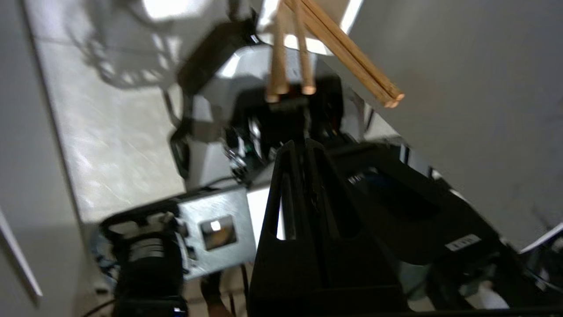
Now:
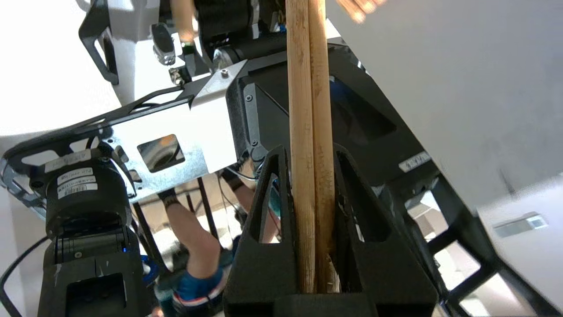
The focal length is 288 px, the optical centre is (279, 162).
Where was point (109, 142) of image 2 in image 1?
[177, 217]
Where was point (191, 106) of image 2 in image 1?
[248, 191]
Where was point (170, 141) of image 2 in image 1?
[227, 221]
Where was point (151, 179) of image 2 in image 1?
[205, 258]
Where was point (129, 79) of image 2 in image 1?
[198, 174]
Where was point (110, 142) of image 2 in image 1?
[177, 218]
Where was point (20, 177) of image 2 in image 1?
[104, 243]
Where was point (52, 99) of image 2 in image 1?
[133, 192]
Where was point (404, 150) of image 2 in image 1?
[451, 232]
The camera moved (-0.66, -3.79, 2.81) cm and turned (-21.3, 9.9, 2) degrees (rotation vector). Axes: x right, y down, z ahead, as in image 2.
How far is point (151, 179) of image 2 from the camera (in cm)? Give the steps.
In image 1: (205, 258)
Lens distortion: small
Without the rotation = (205, 258) rotated by (21.3, -9.9, -2) degrees = (156, 153)
Shift in y = 153 - 179 = -26 px
Pixels from centre = 153 - 162 = -9 px
Depth = (focal length * move down - pixels from centre * move ahead) / shift = (288 * (-3.79) - (-9) * 2.81) / (-26) = (-1091.52 - (-25.29)) / (-26) = -1066.23 / (-26) = 41.0 cm
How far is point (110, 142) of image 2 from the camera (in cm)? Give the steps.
In image 1: (177, 218)
Lens distortion: small
Without the rotation = (177, 218) rotated by (21.3, -9.9, -2) degrees = (117, 114)
Shift in y = 114 - 142 = -28 px
Pixels from centre = 114 - 162 = -48 px
Depth = (focal length * move down - pixels from centre * move ahead) / shift = (288 * (-3.79) - (-48) * 2.81) / (-28) = (-1091.52 - (-134.88)) / (-28) = -956.64 / (-28) = 34.2 cm
